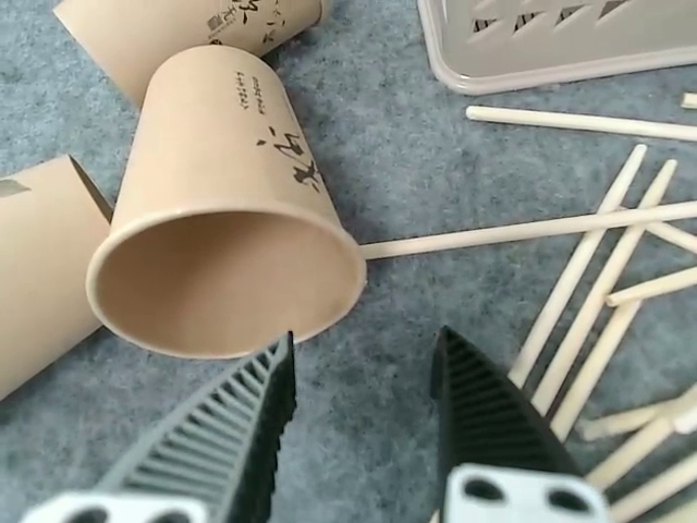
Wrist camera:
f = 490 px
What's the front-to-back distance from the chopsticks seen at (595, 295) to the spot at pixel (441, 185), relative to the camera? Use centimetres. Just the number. 2.6
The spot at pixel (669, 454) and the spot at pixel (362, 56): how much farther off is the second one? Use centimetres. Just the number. 6.5
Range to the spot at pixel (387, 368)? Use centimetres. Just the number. 16.5
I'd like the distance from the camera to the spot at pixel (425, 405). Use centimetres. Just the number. 16.0
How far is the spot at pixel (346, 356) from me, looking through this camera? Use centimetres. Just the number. 16.8
